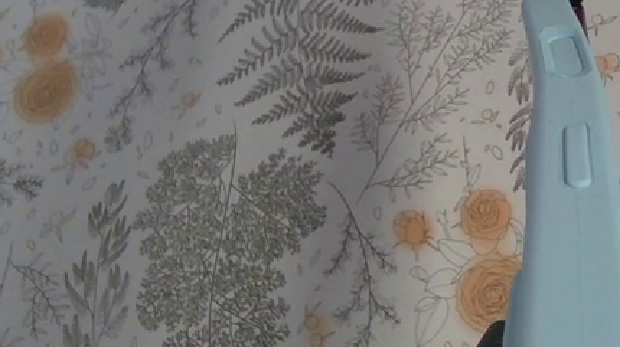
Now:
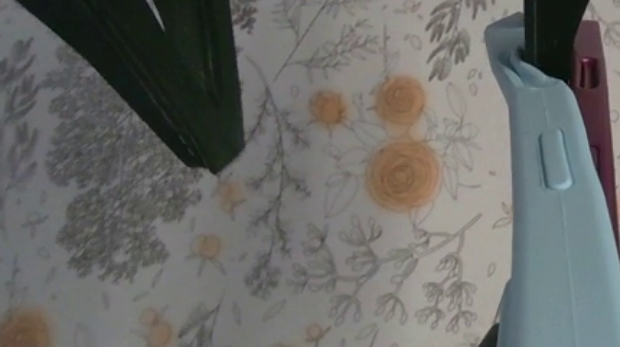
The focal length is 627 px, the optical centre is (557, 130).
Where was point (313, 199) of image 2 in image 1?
[403, 327]
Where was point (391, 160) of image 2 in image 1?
[481, 279]
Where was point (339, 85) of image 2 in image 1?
[422, 204]
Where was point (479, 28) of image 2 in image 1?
hidden
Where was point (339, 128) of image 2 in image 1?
[425, 249]
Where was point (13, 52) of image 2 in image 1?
[107, 196]
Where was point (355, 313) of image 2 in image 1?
out of view
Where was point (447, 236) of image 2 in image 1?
out of view
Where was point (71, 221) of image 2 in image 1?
out of view
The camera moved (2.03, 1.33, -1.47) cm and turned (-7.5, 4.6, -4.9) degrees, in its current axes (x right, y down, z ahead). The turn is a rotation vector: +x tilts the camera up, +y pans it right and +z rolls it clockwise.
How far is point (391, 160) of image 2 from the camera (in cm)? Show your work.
In image 1: (481, 279)
Lens distortion: small
With the camera's turn undone = (481, 279) rotated by (7.5, -4.6, 4.9) degrees = (423, 187)
Parallax in x = 423 − 391 = 32 px
Pixels from centre = 423 − 557 = -134 px
Depth = (focal length × move right − pixels from centre × move ahead) ÷ parallax = (627 × 2.03 − (-134) × (-1.47)) ÷ 32 = (1272.81 − 196.98) ÷ 32 = 1075.83 ÷ 32 = 33.6 cm
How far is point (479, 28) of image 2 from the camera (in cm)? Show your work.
In image 1: hidden, so can't triangulate
Depth by eye ≈ 34.9 cm
